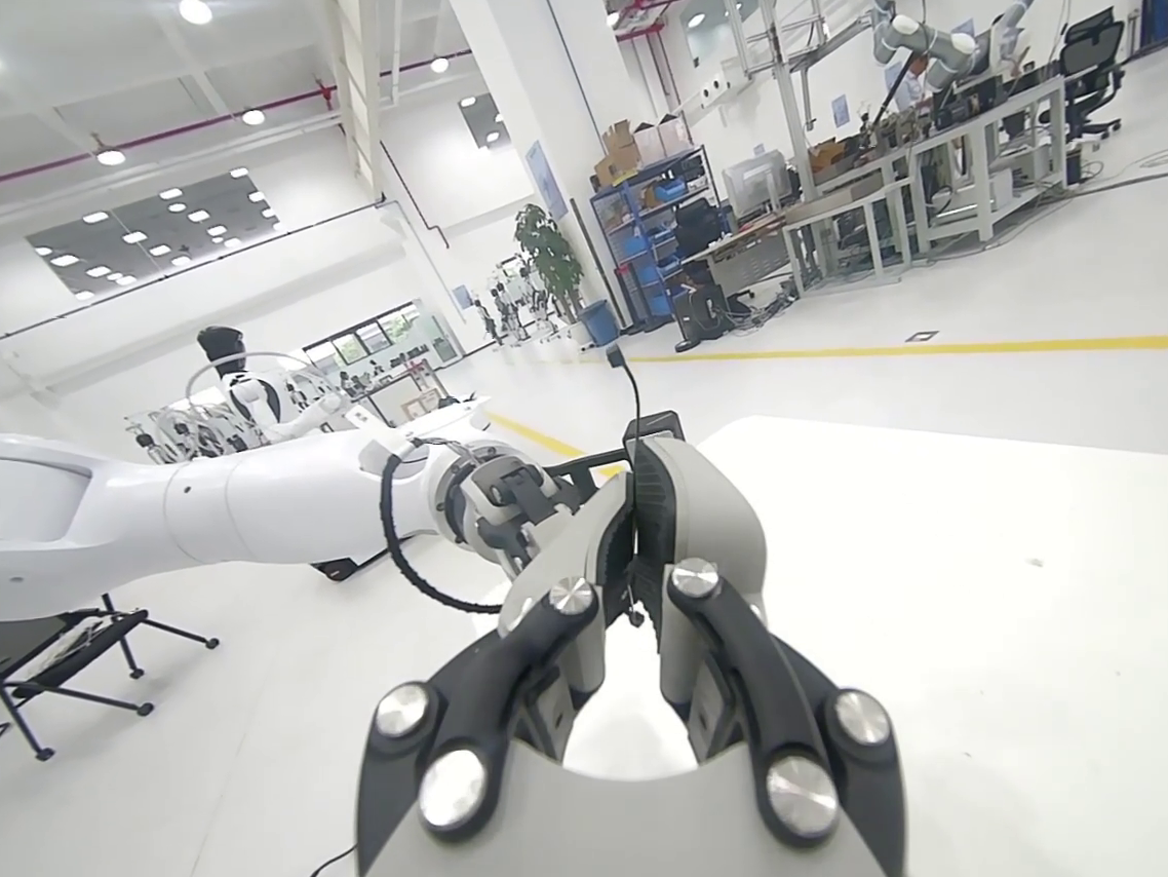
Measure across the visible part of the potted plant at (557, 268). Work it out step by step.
Physical size ≈ 125.4 cm
Opposite edges: (521, 211), (581, 306)
Apparent size = √((581 − 521)² + (306 − 211)²) = 112 px
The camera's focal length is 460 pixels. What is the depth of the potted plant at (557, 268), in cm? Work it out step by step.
Depth = focal length × physical size ÷ apparent size = 460 × 125.4 ÷ 112 = 515.0 cm
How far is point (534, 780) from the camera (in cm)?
6.1
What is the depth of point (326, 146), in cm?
604.1
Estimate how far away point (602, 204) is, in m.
4.451
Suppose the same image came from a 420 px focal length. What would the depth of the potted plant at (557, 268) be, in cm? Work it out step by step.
Depth = focal length × physical size ÷ apparent size = 420 × 125.4 ÷ 112 = 470.2 cm
